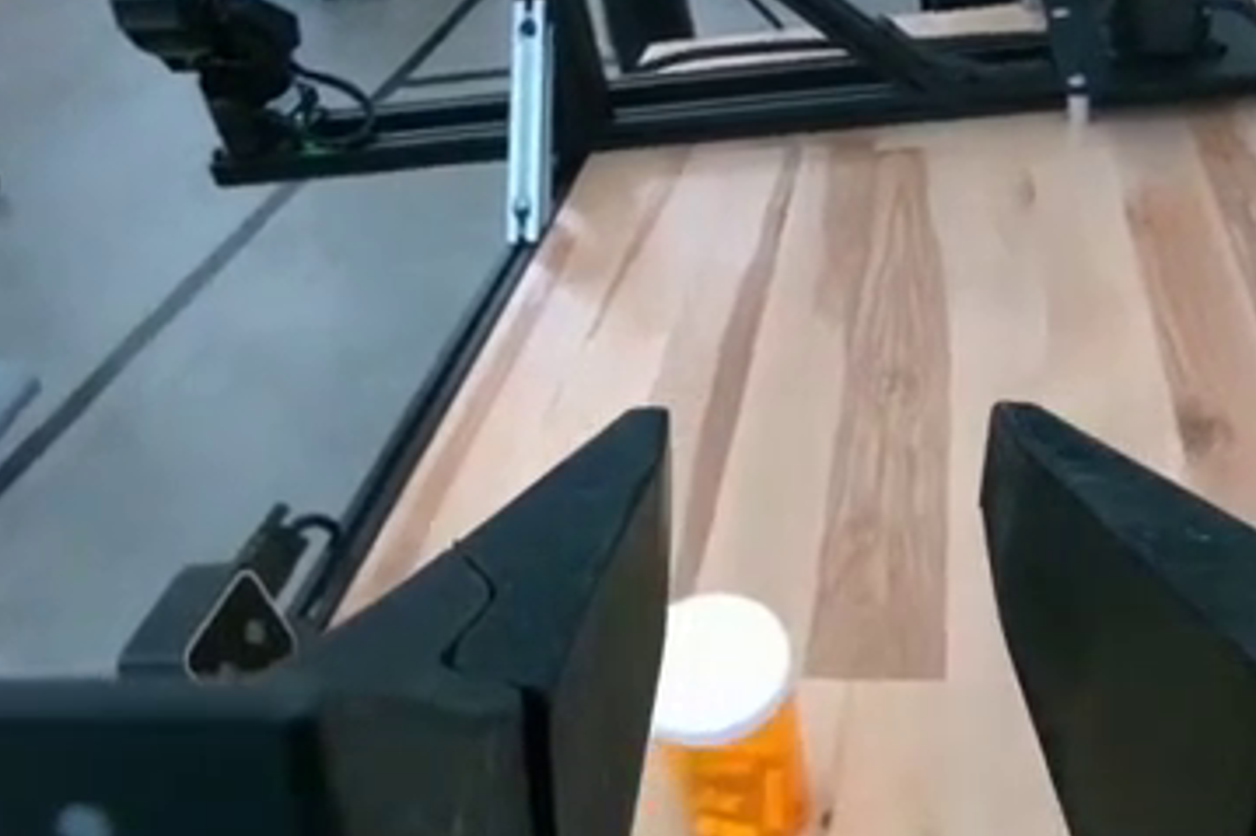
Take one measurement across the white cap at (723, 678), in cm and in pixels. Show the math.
Real size ≈ 4.1 cm
Endpoints: (713, 747), (737, 595)
Apparent size = √((737 - 713)² + (747 - 595)²) = 154 px
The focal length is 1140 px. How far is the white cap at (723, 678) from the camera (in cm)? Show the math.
Distance = focal length · real size / apparent size = 1140 · 4.1 / 154 = 30.4 cm
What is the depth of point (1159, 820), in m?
0.07
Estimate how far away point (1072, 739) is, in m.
0.08
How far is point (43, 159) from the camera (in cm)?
332.9
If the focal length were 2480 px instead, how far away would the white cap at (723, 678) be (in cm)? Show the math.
Distance = focal length · real size / apparent size = 2480 · 4.1 / 154 = 66.0 cm
